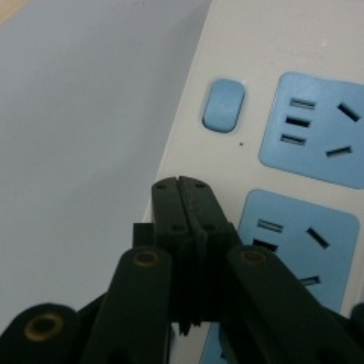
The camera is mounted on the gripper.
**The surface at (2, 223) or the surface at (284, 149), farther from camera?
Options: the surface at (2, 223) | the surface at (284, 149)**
the surface at (2, 223)

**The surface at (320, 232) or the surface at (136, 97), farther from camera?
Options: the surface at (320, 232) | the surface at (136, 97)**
the surface at (136, 97)

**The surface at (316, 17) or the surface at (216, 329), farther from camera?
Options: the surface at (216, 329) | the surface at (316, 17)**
the surface at (316, 17)

